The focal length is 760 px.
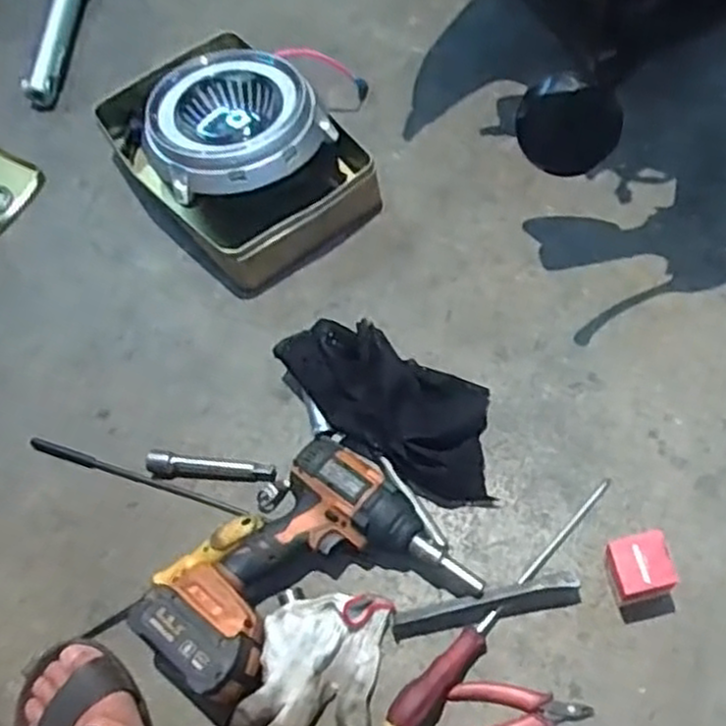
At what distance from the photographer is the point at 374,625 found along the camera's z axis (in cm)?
68.1

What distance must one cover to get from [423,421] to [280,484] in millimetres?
158

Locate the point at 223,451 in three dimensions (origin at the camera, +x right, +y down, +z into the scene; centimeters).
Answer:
(-14.4, 9.9, 82.9)

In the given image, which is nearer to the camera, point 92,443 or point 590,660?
point 590,660

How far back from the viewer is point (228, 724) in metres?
0.655

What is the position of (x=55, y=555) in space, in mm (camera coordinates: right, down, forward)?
(-298, 195, 783)

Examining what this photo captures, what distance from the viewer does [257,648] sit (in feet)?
2.167

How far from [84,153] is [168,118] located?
0.171m

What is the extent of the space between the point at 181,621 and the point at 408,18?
0.844m

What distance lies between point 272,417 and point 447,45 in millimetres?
585

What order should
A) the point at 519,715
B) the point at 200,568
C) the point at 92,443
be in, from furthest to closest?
the point at 92,443, the point at 200,568, the point at 519,715

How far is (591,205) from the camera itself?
35.90 inches

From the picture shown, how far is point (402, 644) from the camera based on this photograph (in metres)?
0.676

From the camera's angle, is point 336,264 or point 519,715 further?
point 336,264

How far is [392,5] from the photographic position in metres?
1.106

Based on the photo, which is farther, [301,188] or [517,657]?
[301,188]

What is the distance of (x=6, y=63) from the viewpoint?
47.63 inches

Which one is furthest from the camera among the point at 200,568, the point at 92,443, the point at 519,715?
the point at 92,443

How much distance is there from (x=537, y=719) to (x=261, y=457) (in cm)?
38.5

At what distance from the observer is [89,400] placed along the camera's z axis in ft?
2.817

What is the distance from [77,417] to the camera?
0.856 m

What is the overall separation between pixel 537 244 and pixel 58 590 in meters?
0.623

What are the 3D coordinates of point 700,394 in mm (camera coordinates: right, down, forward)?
(356, 34, 751)
